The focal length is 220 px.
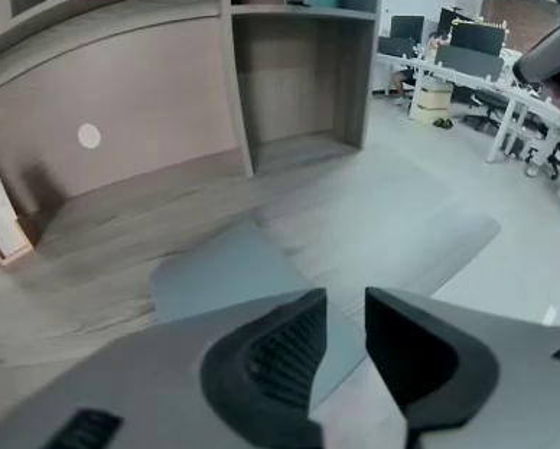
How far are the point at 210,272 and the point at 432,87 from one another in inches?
113.96

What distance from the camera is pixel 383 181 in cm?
35.7

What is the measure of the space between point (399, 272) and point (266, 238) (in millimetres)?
175

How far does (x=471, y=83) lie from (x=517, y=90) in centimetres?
48.1

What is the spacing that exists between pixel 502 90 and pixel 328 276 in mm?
2293

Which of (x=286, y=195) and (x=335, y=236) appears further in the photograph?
(x=286, y=195)

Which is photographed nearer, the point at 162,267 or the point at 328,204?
the point at 162,267

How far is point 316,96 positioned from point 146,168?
421 mm

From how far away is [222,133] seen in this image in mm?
463

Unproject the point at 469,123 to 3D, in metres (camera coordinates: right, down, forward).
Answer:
(2.668, -1.403, 2.100)

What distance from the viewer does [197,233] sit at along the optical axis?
325mm

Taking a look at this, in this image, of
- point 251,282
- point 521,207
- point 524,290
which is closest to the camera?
point 251,282

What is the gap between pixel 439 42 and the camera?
4.806 ft

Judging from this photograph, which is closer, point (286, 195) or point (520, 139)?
point (286, 195)

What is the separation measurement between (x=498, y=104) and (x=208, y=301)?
338.7cm

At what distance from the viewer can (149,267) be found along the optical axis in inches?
11.52

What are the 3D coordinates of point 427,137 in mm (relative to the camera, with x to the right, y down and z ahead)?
(1590, -929, 1870)

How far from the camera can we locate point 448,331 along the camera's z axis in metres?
0.058

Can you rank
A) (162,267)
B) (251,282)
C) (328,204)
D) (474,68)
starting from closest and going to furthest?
(251,282), (162,267), (328,204), (474,68)

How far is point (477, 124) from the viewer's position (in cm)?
203.8

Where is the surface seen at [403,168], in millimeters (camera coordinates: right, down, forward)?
(247, -111, 380)

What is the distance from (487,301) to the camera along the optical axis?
0.745m

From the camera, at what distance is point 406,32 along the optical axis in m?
1.795
